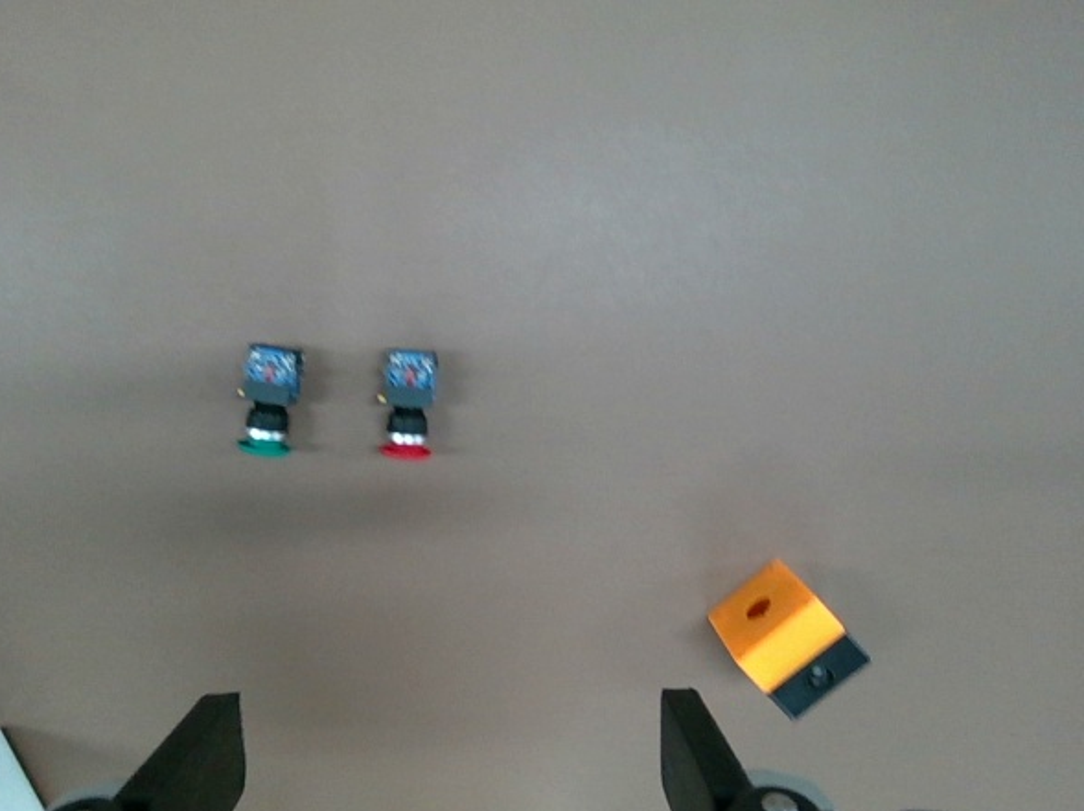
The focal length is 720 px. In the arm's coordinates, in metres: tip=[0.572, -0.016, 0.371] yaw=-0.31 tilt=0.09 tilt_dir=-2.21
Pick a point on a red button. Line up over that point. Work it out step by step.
Red button: pixel (405, 401)
Where the gripper would land: (493, 425)
Gap right in the image: about -0.061 m
Gap up in the image: about 0.023 m
Image right, in the arm's axes = (cos(yaw), sin(yaw)) = (cos(-0.31), sin(-0.31)) = (0.952, -0.305)
Image up, in the arm's axes = (-sin(yaw), cos(yaw)) = (0.305, 0.952)
Move = gap right * image right + gap up * image up = -0.061 * (0.952, -0.305) + 0.023 * (0.305, 0.952) = (-0.051, 0.041) m
Goal = tip + move = (0.572, -0.016) + (-0.051, 0.041) = (0.521, 0.025) m
Distance to move = sqrt((-0.051)^2 + 0.041^2) = 0.065 m
Lined up before moving (within 0.02 m)? 0.065 >= 0.02, so no
